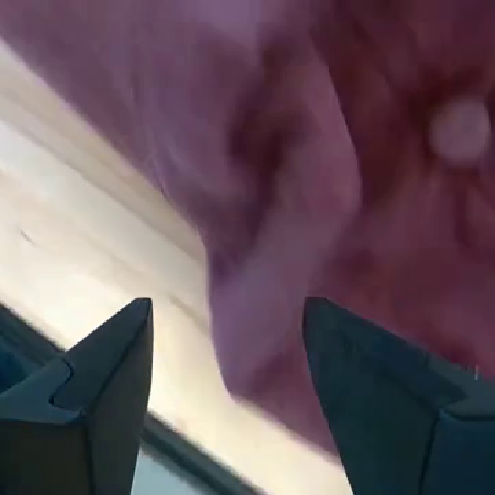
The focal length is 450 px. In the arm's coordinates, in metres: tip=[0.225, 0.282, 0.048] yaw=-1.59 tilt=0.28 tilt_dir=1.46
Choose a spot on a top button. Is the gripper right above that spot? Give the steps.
Top button: pixel (461, 127)
Going straight down, the gripper lands at: (264, 259)
Gap right in the picture ~ 0.056 m
Gap up in the picture ~ 0.044 m
Picture right, in the arm's axes = (cos(yaw), sin(yaw)) = (cos(-1.59), sin(-1.59)) = (-0.019, -1.000)
Picture up, in the arm's axes = (-sin(yaw), cos(yaw)) = (1.000, -0.019)
Move = gap right * picture right + gap up * picture up = 0.056 * (-0.019, -1.000) + 0.044 * (1.000, -0.019) = (0.043, -0.057) m
Target = tip + move = (0.225, 0.282) + (0.043, -0.057) = (0.268, 0.225) m
Distance to move = sqrt(0.043**2 + (-0.057)**2) = 0.071 m
Lined up (within 0.02 m)? 0.071 >= 0.02, so no
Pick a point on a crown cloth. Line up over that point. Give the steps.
Crown cloth: pixel (259, 336)
Going straight down, the gripper lands at: (264, 259)
Gap right in the picture ~ 0.000 m
Gap up in the picture ~ -0.024 m
Picture right, in the arm's axes = (cos(yaw), sin(yaw)) = (cos(-1.59), sin(-1.59)) = (-0.019, -1.000)
Picture up, in the arm's axes = (-sin(yaw), cos(yaw)) = (1.000, -0.019)
Move = gap right * picture right + gap up * picture up = 0.000 * (-0.019, -1.000) + (-0.024) * (1.000, -0.019) = (-0.024, 0.000) m
Target = tip + move = (0.225, 0.282) + (-0.024, 0.000) = (0.201, 0.282) m
Distance to move = sqrt((-0.024)**2 + 0.000**2) = 0.024 m
Already lined up (within 0.02 m)? 0.024 >= 0.02, so no
